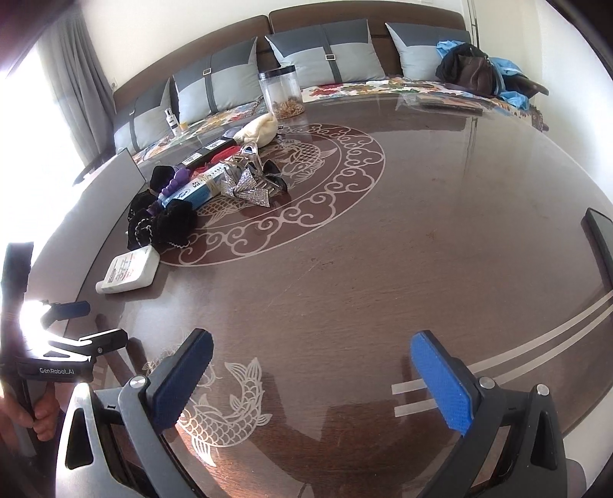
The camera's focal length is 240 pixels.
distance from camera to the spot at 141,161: 908 mm
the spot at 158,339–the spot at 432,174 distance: 320 mm
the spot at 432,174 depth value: 226 mm
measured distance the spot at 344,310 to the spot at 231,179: 193 mm
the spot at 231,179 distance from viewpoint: 247 mm
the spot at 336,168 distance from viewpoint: 263 mm
